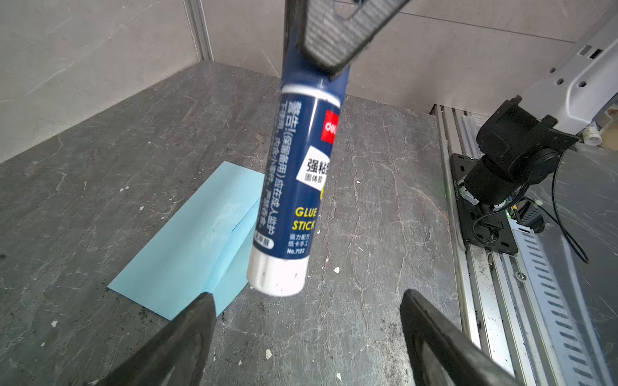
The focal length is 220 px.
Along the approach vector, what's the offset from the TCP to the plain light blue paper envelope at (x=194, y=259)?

0.140 m.

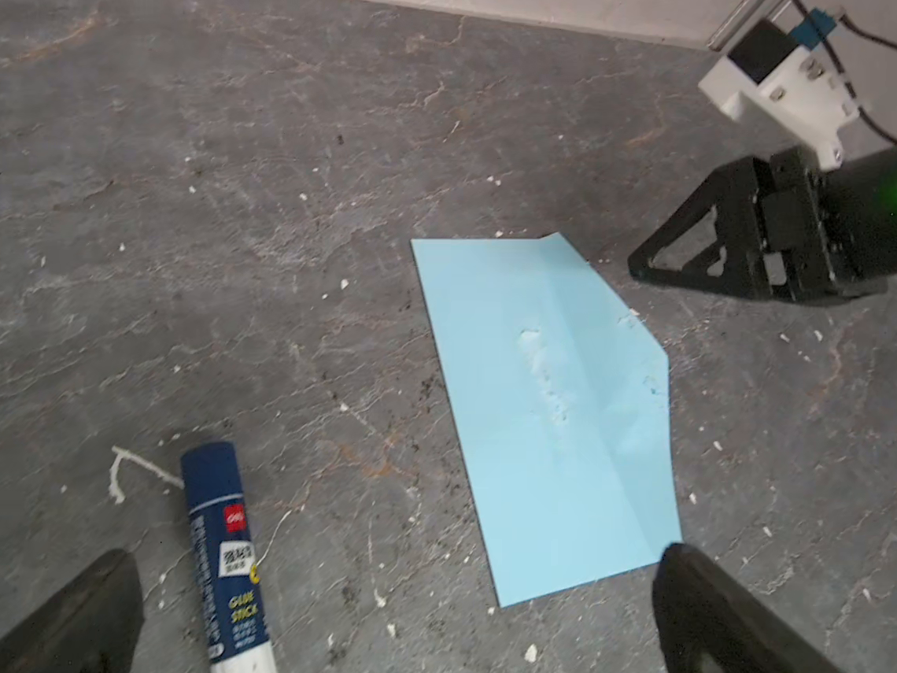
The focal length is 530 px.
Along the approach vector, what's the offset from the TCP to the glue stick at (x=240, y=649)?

0.069 m.

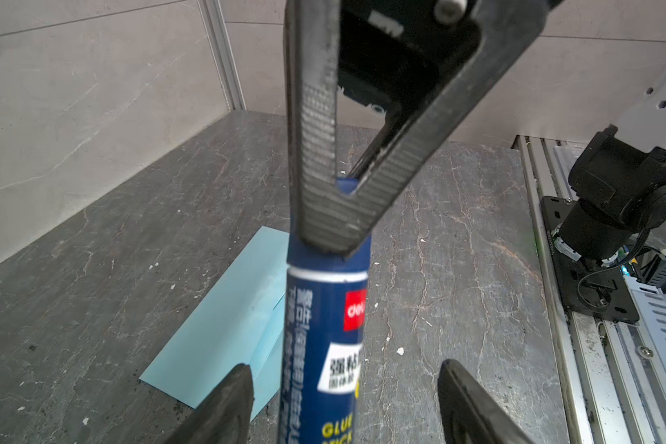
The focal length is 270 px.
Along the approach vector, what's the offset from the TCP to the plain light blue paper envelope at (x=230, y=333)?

0.160 m.

